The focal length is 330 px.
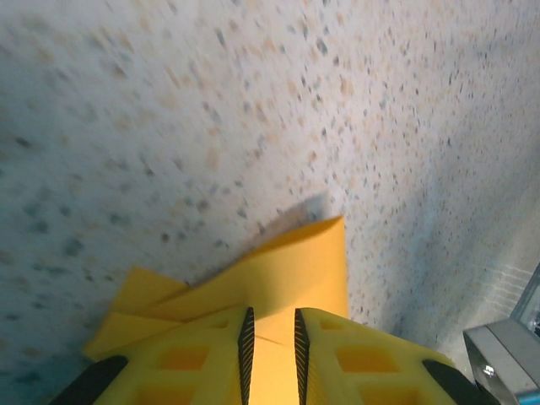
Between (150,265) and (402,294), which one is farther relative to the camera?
(402,294)

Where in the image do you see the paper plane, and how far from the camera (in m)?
(291, 266), 0.101 m

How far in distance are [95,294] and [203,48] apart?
0.058 m

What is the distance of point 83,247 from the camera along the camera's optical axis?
2.54 inches

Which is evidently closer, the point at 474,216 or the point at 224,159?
the point at 224,159

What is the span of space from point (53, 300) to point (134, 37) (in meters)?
0.053

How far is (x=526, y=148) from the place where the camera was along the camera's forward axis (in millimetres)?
299

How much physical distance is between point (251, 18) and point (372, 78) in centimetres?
5.6

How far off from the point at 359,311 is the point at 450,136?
0.349ft

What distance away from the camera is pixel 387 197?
0.142 m

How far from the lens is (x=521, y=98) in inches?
10.02

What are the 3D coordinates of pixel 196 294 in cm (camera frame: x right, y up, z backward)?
(-1.9, -2.3, -8.3)

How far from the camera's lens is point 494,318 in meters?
0.361

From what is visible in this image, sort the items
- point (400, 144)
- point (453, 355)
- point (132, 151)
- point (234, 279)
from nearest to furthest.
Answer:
point (132, 151), point (234, 279), point (400, 144), point (453, 355)

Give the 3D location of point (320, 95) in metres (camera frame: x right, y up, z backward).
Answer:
(0.015, 0.033, -0.101)

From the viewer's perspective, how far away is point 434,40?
0.469ft

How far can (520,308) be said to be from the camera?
0.468 metres

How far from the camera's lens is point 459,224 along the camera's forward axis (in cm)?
21.5
